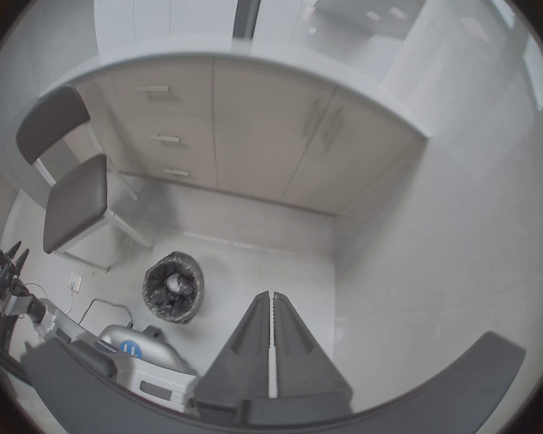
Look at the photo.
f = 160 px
range to the surface at (364, 190):
76.0 centimeters
camera-nearest of the surface at (382, 95) and the surface at (312, 264):
The surface at (382, 95)
the surface at (347, 336) to the surface at (168, 301) depth separation:
12.6 centimeters
the surface at (387, 337) z distance from camera:
43.7 centimeters
the surface at (295, 159) depth value:
64.7 centimeters
